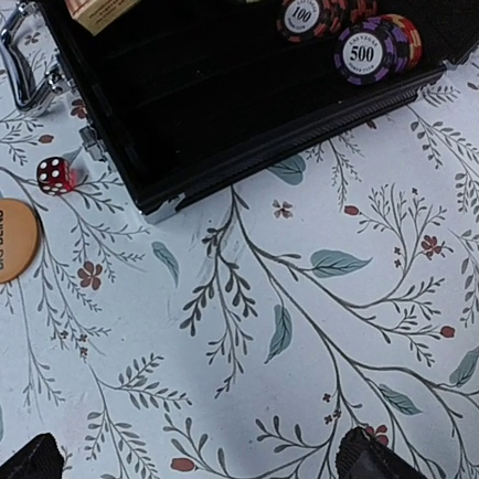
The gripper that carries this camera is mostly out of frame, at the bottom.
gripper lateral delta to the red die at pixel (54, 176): left 73 mm
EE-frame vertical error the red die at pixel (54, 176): up 50 mm
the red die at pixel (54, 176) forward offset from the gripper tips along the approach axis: 120 mm
